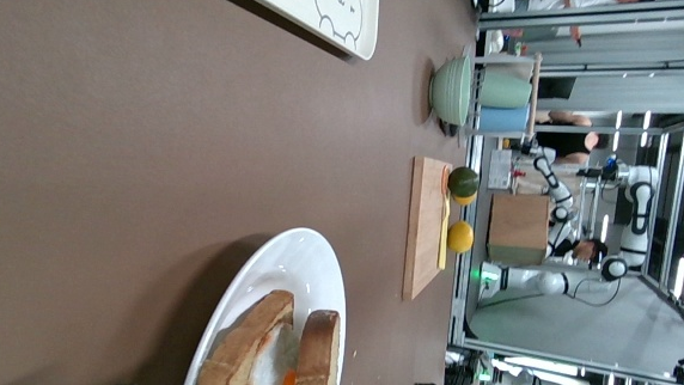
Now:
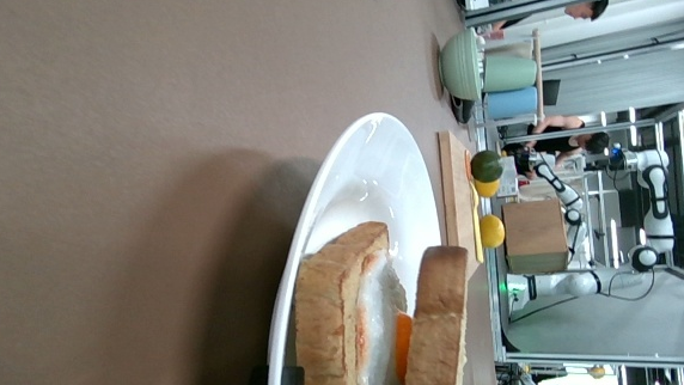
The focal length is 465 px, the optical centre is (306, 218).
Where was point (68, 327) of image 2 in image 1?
out of view
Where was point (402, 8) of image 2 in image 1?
[389, 54]
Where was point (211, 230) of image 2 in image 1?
[151, 339]
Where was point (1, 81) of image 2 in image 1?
[10, 302]
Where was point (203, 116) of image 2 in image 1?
[155, 258]
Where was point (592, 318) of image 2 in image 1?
[554, 316]
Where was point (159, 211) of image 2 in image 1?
[112, 341]
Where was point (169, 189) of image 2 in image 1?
[121, 323]
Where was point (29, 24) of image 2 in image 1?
[30, 257]
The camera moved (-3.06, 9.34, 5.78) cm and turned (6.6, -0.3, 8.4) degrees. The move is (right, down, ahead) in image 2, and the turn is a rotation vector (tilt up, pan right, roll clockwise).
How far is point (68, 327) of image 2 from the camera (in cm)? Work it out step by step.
In image 1: out of view, so can't triangulate
Depth ≈ 11.0 cm
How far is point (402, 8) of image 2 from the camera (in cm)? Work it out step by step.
In image 1: (389, 54)
Lens distortion: small
Corrected for the turn = (389, 54) rotated by (-6.6, 0.3, -8.4) degrees = (368, 102)
Parallax in y = 102 - 8 = 94 px
Pixels from centre = 102 - 218 = -116 px
Depth = (focal length * move down - pixels from centre * move ahead) / parallax = (465 * 9.34 - (-116) * 5.78) / 94 = (4343.1 - (-670.48)) / 94 = 5013.58 / 94 = 53.3 cm
